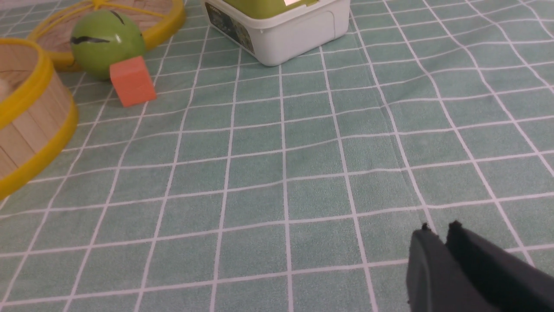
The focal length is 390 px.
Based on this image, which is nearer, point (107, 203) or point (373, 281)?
point (373, 281)

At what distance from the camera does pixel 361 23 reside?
532 mm

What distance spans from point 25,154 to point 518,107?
0.458 metres

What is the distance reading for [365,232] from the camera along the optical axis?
11.11 inches

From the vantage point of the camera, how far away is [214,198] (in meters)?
0.327

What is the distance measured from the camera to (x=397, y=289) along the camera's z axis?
0.248 metres

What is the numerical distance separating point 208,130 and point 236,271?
0.172 meters

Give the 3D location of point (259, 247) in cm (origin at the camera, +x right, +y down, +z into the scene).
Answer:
(-1.9, 6.1, 28.5)

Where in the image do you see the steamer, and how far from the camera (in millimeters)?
[30,125], 367 millimeters

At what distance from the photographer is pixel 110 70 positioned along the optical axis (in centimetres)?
44.0

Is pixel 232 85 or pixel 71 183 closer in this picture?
pixel 71 183

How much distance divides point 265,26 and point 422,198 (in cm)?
25.3

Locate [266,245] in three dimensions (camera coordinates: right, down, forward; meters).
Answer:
(-0.014, 0.060, 0.285)

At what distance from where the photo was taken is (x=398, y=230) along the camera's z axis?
280 mm

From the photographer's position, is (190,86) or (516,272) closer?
(516,272)

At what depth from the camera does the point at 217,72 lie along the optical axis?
0.485 metres

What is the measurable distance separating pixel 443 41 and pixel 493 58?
6.4 centimetres

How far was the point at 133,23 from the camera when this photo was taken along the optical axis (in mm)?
472
